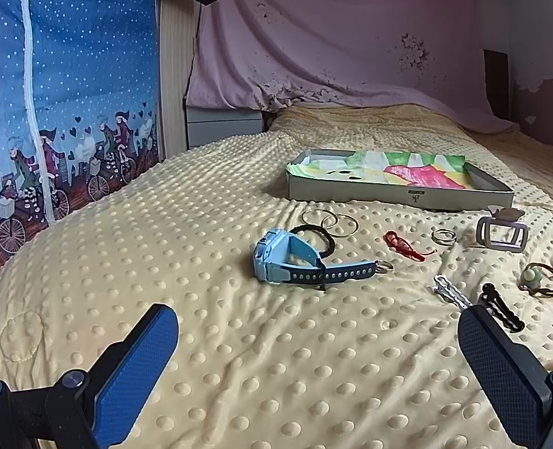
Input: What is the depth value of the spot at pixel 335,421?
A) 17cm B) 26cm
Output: A
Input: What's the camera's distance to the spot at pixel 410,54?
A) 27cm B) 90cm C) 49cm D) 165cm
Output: D
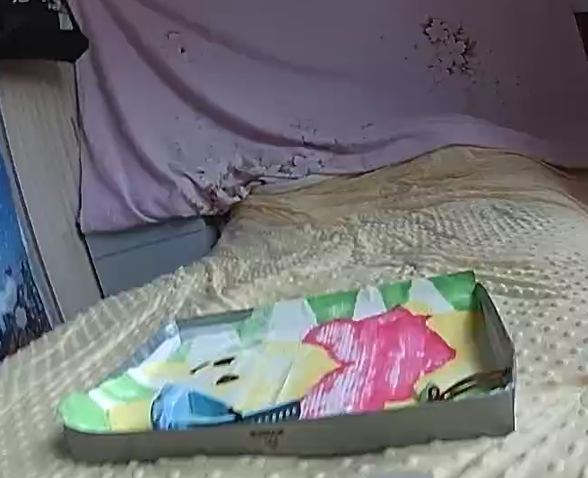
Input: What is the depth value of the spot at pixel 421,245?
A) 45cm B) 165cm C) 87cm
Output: C
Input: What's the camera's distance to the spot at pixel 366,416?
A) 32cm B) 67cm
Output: A
